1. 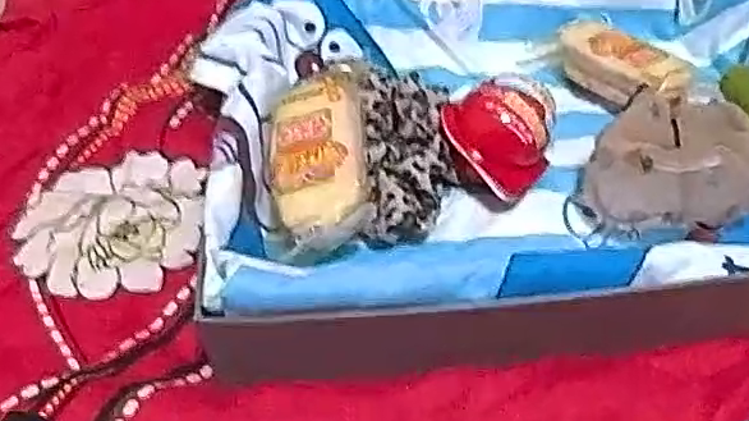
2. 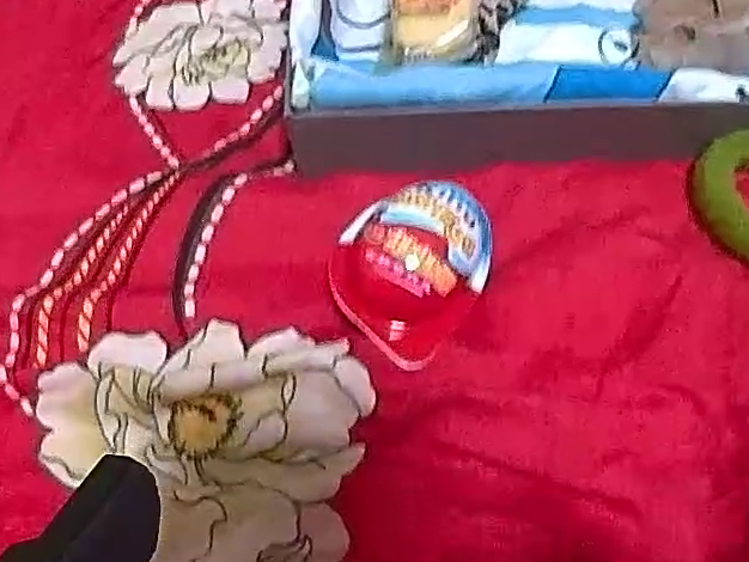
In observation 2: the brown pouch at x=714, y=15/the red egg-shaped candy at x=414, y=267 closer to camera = red egg-shaped candy
